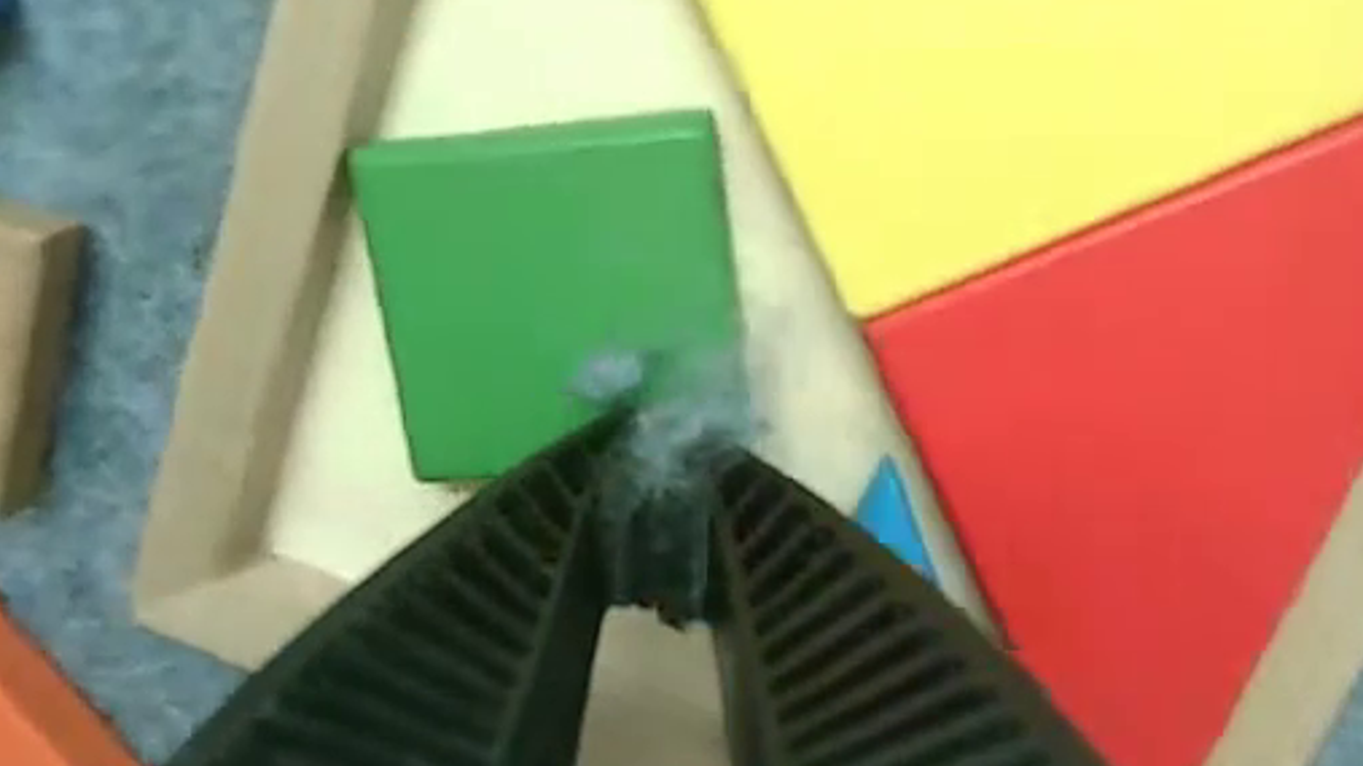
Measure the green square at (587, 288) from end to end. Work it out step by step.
Actual size ~ 3.5 cm
Endpoints: (383, 316), (732, 270)
Size in pixels = sqrt((732 - 383)**2 + (316 - 270)**2) = 352 px
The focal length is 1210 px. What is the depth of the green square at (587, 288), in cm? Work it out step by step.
Distance from the camera = focal length * actual size / size in pixels = 1210 * 3.5 / 352 = 12.0 cm
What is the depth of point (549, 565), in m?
0.10
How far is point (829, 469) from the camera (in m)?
0.13
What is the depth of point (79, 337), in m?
0.13
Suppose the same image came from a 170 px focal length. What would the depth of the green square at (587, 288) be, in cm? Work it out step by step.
Distance from the camera = focal length * actual size / size in pixels = 170 * 3.5 / 352 = 1.7 cm
